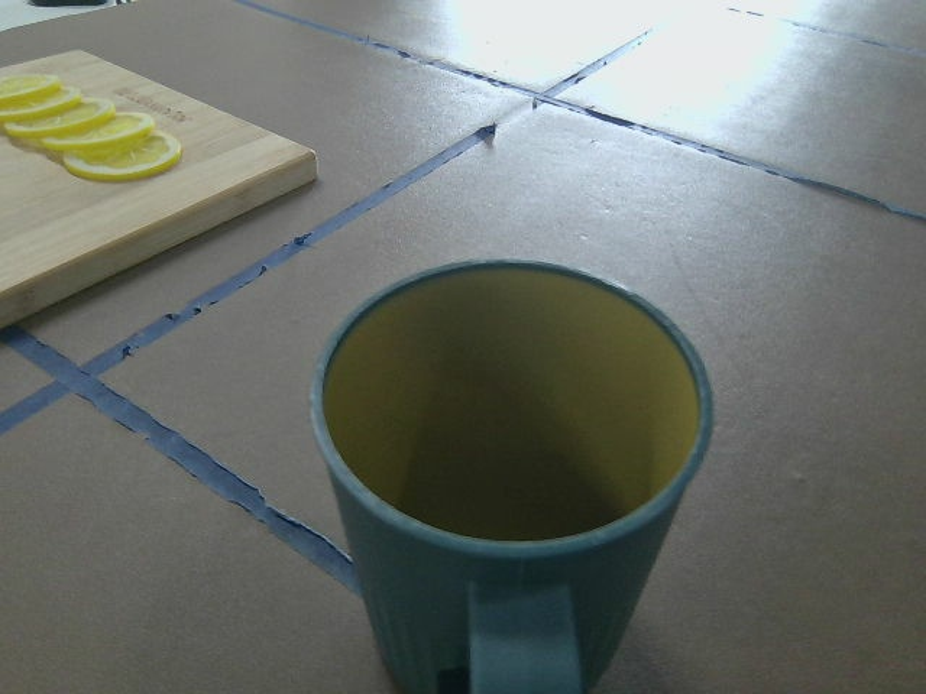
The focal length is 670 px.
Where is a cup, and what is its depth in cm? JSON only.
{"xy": [531, 383], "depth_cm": 17.8}
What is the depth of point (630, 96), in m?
0.536
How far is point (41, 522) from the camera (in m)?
0.215
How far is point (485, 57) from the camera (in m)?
0.580
